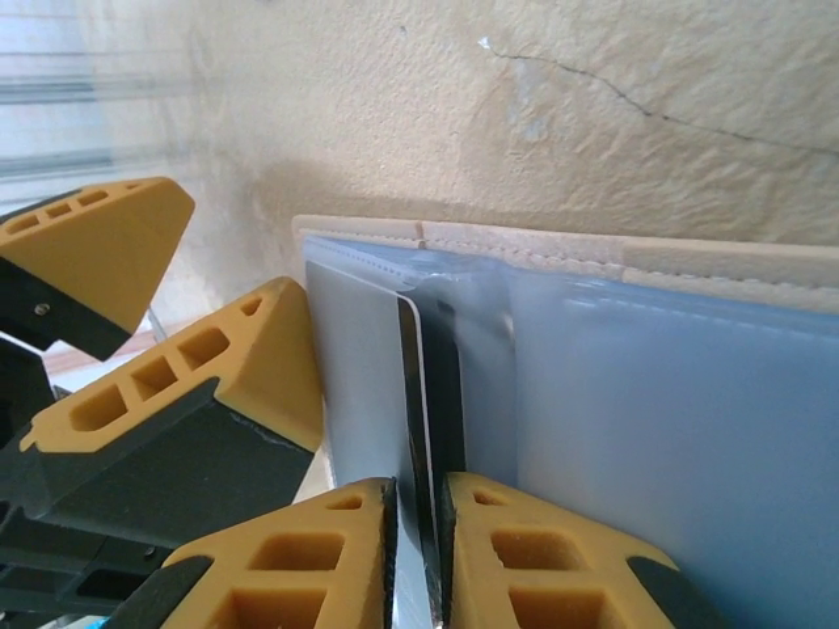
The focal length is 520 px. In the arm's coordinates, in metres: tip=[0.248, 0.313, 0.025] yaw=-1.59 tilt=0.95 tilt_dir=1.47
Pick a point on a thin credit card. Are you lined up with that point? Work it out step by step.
Thin credit card: pixel (417, 419)
Going straight down, the gripper lands at: (425, 494)
Error right in the picture ≈ -0.005 m
Error up in the picture ≈ 0.013 m
Picture right, in the arm's axes = (cos(yaw), sin(yaw)) = (cos(-1.59), sin(-1.59)) = (-0.019, -1.000)
Picture up, in the arm's axes = (-sin(yaw), cos(yaw)) = (1.000, -0.019)
Move = error right × picture right + error up × picture up = -0.005 × (-0.019, -1.000) + 0.013 × (1.000, -0.019) = (0.013, 0.005) m
Goal = tip + move = (0.248, 0.313) + (0.013, 0.005) = (0.261, 0.318) m
Length of the move = √(0.013² + 0.005²) = 0.014 m
Lined up (within 0.02 m)? 0.014 < 0.02, so yes
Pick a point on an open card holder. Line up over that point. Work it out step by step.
Open card holder: pixel (656, 393)
Going straight down, the gripper lands at: (425, 494)
Error right in the picture ≈ 0.033 m
Error up in the picture ≈ 0.035 m
Picture right, in the arm's axes = (cos(yaw), sin(yaw)) = (cos(-1.59), sin(-1.59)) = (-0.019, -1.000)
Picture up, in the arm's axes = (-sin(yaw), cos(yaw)) = (1.000, -0.019)
Move = error right × picture right + error up × picture up = 0.033 × (-0.019, -1.000) + 0.035 × (1.000, -0.019) = (0.034, -0.034) m
Goal = tip + move = (0.248, 0.313) + (0.034, -0.034) = (0.282, 0.279) m
Length of the move = √(0.034² + (-0.034)²) = 0.048 m
Lined up before the move (within 0.02 m)? 0.048 ≥ 0.02, so no
